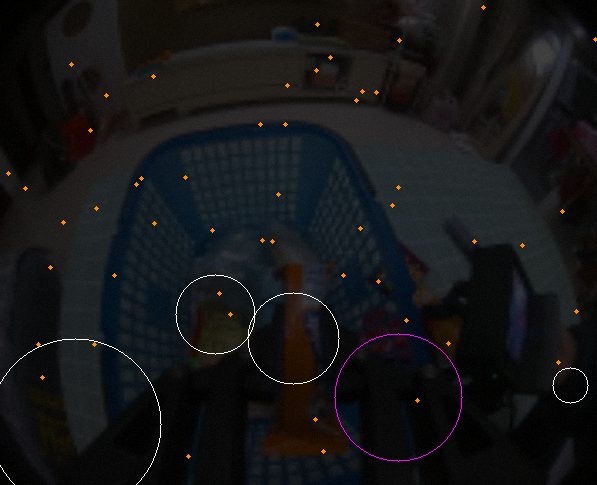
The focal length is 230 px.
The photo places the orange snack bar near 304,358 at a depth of 0.097 metres.
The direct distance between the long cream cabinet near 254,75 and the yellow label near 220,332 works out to 1.423 metres.
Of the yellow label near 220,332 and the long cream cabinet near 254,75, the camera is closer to the yellow label.
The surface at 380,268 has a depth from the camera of 0.137 metres.
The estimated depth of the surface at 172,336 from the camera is 0.162 metres.
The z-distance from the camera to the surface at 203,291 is 0.214 metres.
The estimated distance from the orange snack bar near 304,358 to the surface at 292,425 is 0.032 metres.
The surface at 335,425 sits 0.073 metres from the camera.
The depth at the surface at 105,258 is 0.231 metres.
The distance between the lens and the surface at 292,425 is 0.071 metres.
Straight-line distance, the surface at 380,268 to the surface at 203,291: 0.170 metres.
